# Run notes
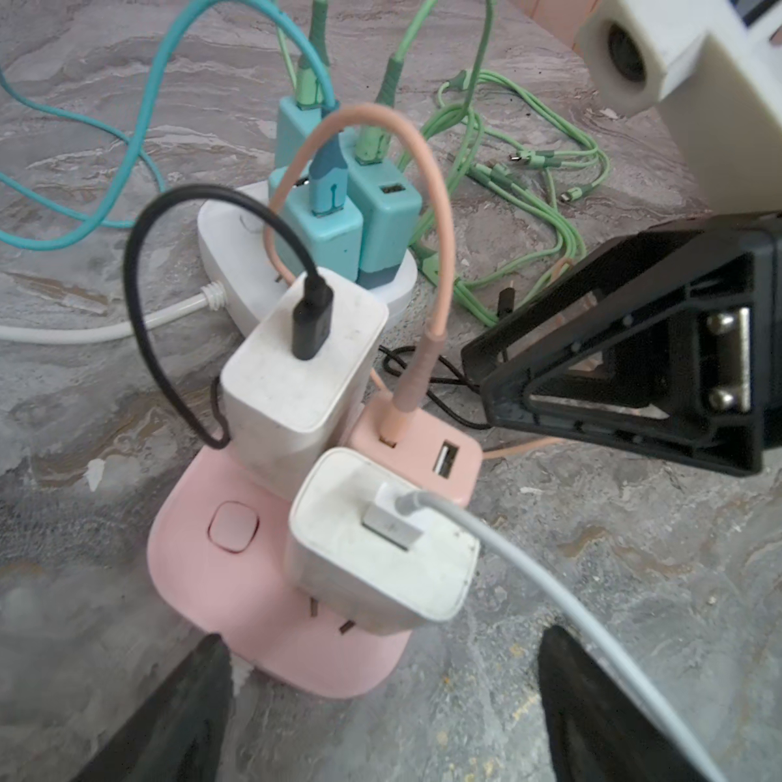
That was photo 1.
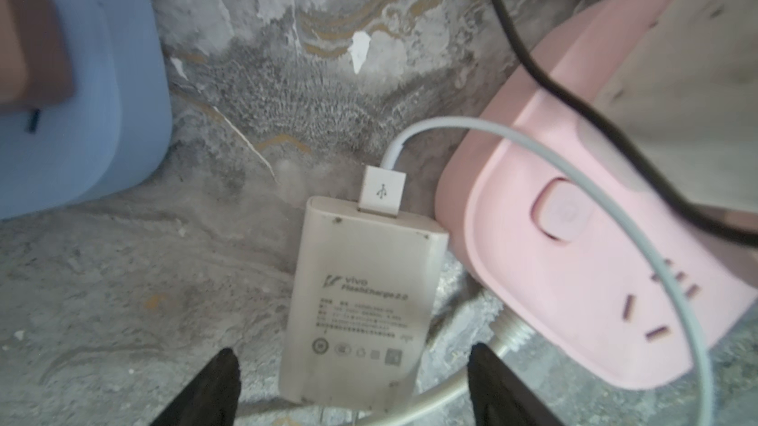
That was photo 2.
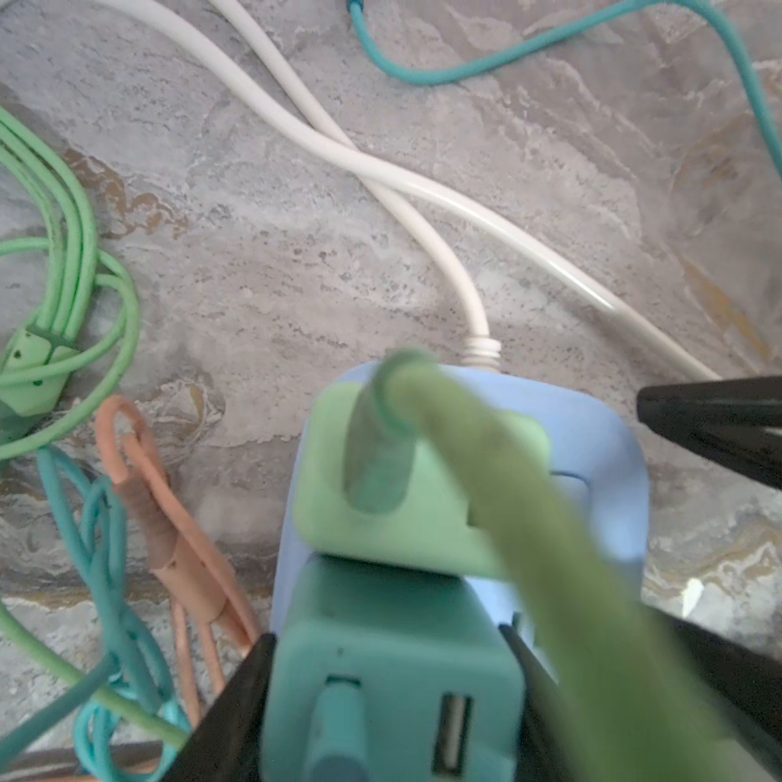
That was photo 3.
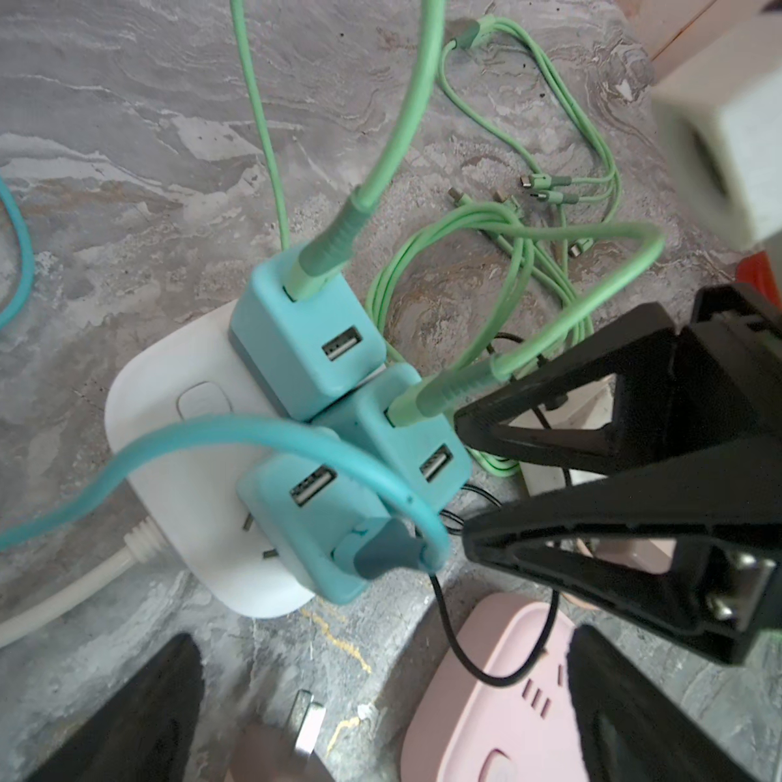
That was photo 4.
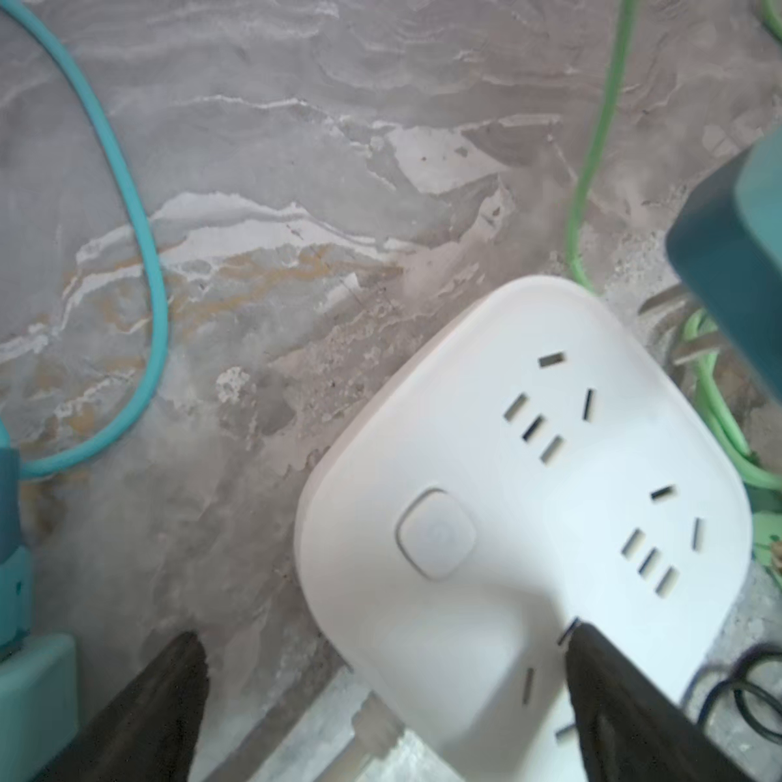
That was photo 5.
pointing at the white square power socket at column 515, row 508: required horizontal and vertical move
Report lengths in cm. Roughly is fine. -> Right: 3 centimeters; up: 2 centimeters
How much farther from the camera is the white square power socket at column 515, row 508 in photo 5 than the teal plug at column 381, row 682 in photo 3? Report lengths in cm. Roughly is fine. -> 3 centimeters
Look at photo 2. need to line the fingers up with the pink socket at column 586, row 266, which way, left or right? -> Right
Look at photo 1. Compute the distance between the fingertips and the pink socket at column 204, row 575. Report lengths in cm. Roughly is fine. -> ~8 centimeters
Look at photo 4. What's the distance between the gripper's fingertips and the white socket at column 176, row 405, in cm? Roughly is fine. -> ~10 centimeters
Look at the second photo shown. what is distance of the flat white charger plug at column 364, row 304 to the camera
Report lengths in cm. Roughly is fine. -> ~9 centimeters
